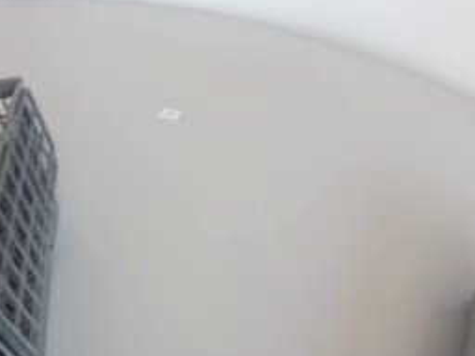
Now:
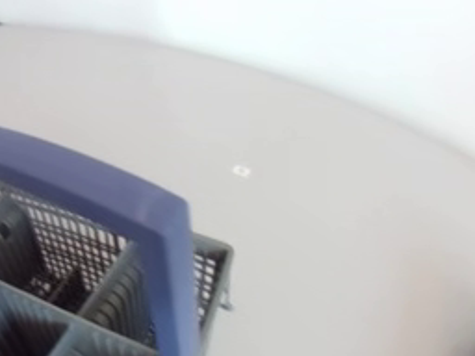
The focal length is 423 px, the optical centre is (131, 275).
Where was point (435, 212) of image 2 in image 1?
[407, 145]
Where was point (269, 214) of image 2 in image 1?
[203, 155]
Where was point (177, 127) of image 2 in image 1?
[110, 76]
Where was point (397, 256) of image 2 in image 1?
[359, 194]
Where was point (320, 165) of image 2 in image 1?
[268, 101]
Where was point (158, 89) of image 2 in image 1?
[96, 42]
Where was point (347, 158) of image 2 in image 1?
[302, 92]
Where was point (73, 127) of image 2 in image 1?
hidden
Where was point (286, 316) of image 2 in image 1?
[214, 268]
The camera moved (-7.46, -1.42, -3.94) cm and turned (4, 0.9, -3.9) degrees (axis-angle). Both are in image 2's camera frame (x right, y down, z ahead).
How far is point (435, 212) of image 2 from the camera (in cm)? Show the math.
Match in image 1: (407, 145)
Lens distortion: too large to triangulate
Depth ≈ 39.4 cm
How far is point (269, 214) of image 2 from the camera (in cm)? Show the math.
Match in image 1: (203, 155)
Lens distortion: too large to triangulate
Depth ≈ 40.1 cm
